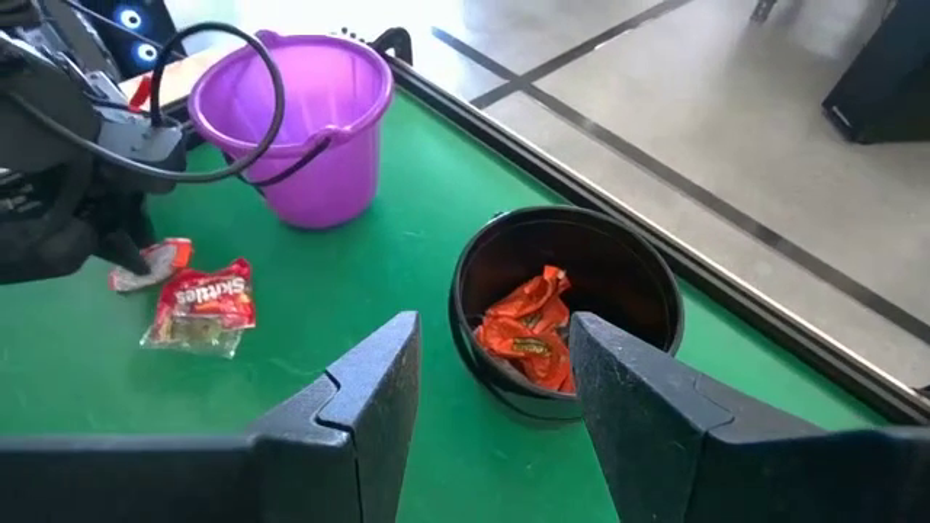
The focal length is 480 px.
the black bucket at x=570, y=238 side relative to gripper (left/right) = Right.
the black bucket at x=570, y=238 depth estimate = 14.3 inches.
